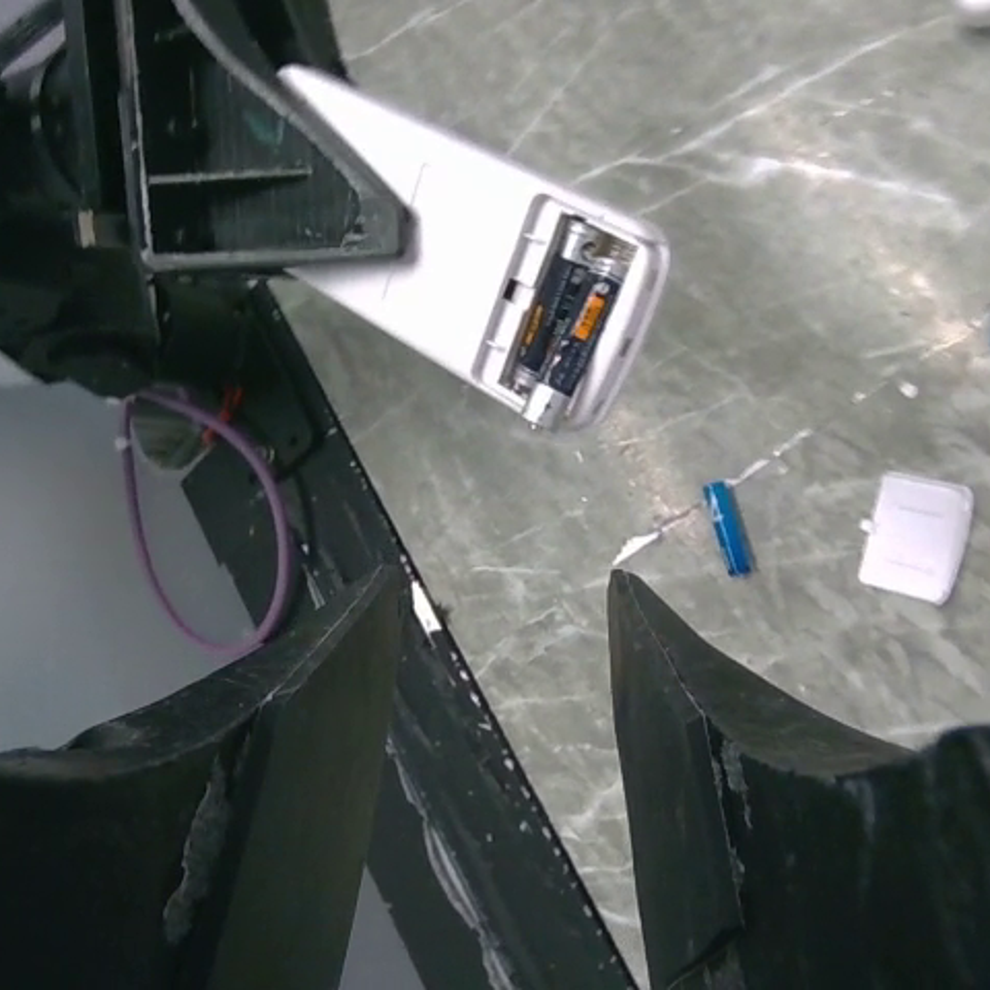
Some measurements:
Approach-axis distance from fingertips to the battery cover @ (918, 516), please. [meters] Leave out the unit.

0.127

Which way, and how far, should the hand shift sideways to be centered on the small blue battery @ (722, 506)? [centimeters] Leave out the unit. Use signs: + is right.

9.2

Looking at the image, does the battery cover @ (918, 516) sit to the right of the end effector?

yes

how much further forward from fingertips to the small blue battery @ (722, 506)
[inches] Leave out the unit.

5.8

